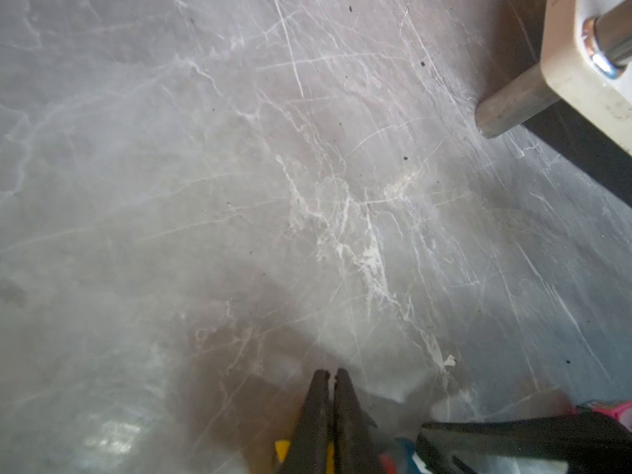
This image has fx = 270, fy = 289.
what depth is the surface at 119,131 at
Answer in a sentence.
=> From the viewpoint of this photo, the surface at 119,131 is 11.6 cm away.
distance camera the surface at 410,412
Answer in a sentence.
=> The image puts the surface at 410,412 at a depth of 13.4 cm.
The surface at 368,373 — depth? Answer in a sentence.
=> The surface at 368,373 has a depth from the camera of 13.1 cm.
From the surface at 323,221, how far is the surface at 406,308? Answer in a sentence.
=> The actual distance between the surface at 323,221 and the surface at 406,308 is close to 6.3 cm.
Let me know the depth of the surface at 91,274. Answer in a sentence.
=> The distance between the lens and the surface at 91,274 is 10.6 cm.
